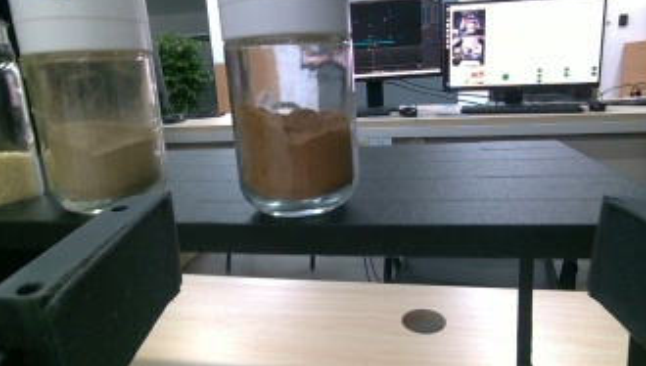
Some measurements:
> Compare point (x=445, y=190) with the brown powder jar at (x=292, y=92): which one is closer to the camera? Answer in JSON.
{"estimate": "brown powder jar at (x=292, y=92)"}
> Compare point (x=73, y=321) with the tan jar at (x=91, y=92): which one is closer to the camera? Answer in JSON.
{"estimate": "point (x=73, y=321)"}
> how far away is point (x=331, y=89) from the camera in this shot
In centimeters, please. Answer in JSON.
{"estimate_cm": 18.4}
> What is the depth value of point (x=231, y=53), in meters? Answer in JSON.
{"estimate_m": 0.183}
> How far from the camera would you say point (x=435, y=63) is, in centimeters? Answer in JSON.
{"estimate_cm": 179.5}
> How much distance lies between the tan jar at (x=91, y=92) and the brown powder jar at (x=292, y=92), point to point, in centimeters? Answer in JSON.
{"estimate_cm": 10.2}
